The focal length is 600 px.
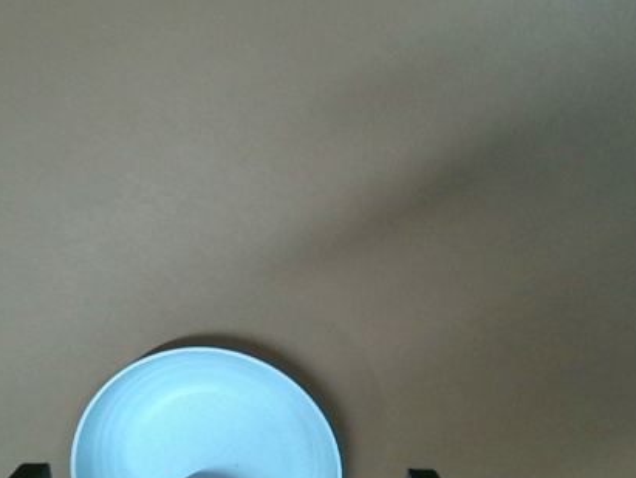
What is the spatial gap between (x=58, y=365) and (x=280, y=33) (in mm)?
288

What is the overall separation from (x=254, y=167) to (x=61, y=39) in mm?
157

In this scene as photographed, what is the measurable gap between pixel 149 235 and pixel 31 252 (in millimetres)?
88

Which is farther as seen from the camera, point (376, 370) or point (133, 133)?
point (376, 370)

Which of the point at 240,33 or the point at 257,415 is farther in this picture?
the point at 257,415

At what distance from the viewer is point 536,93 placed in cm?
41.7

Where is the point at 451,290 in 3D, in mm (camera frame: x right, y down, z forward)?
(93, 37, 432)

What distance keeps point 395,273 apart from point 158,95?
0.205m

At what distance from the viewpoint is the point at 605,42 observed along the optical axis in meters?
0.414

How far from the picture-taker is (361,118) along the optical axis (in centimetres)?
41.5

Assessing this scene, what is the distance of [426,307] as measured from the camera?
433mm

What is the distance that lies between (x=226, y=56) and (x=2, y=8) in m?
0.156

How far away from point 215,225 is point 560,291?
0.811 ft

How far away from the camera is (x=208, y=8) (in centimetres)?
40.3

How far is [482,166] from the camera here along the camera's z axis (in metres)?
0.422

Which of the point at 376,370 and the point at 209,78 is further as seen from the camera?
the point at 376,370

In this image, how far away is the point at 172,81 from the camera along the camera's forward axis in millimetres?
408

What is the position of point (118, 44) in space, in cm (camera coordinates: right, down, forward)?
(-13.5, -13.2, 40.3)

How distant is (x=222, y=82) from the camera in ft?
1.341

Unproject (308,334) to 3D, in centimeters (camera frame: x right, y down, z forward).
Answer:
(-0.7, 7.0, 43.3)

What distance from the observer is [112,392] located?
415 millimetres
